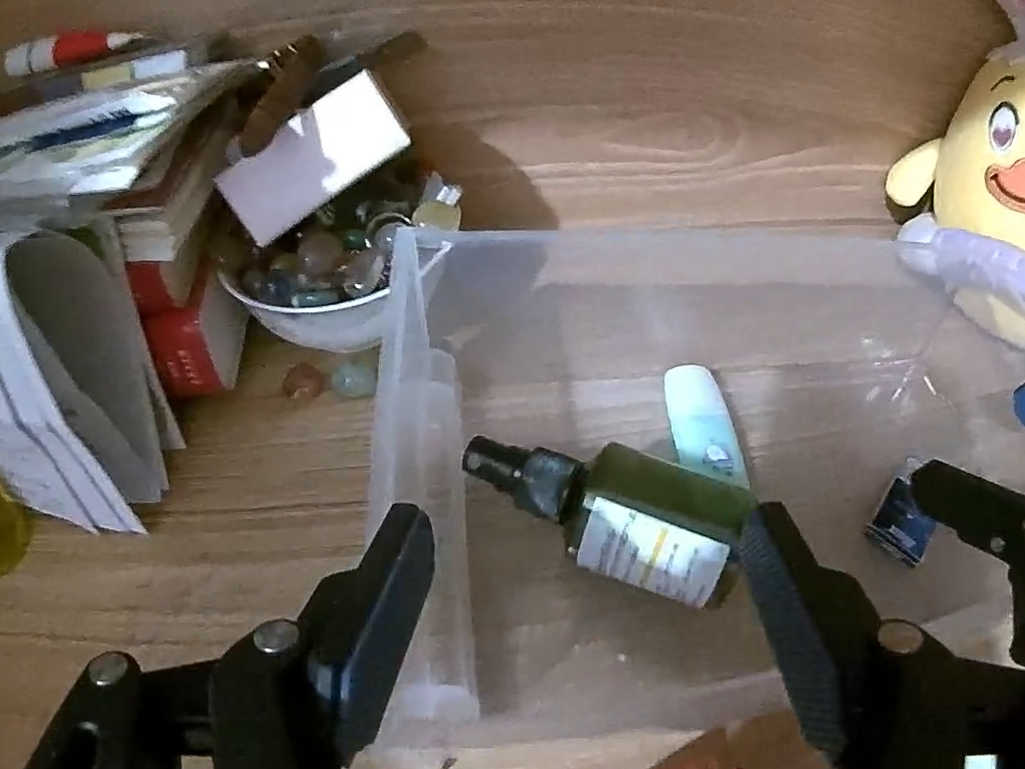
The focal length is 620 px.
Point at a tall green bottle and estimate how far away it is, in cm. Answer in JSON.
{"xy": [648, 523], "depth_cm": 16.3}
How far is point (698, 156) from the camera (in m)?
0.327
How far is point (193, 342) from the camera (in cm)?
20.2
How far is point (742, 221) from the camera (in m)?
0.366
